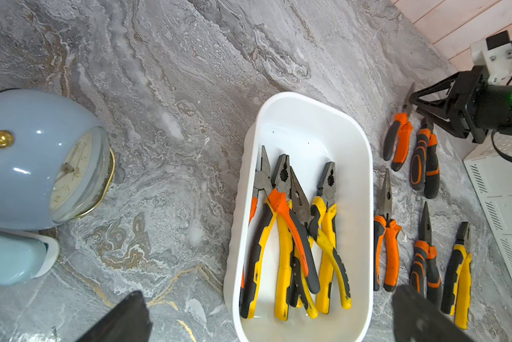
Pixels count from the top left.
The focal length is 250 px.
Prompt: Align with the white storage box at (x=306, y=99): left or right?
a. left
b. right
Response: b.

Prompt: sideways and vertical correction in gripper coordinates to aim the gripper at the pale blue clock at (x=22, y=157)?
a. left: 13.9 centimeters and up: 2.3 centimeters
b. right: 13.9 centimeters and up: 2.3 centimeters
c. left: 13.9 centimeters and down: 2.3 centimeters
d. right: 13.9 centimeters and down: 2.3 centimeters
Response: a.

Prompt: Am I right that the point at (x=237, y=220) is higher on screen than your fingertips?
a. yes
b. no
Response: a.

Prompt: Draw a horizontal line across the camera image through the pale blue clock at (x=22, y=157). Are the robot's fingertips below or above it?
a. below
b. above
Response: a.

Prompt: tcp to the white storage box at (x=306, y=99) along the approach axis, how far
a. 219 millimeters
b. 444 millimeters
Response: a.

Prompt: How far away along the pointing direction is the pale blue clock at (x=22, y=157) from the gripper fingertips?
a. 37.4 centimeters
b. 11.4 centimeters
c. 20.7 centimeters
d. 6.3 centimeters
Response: d.

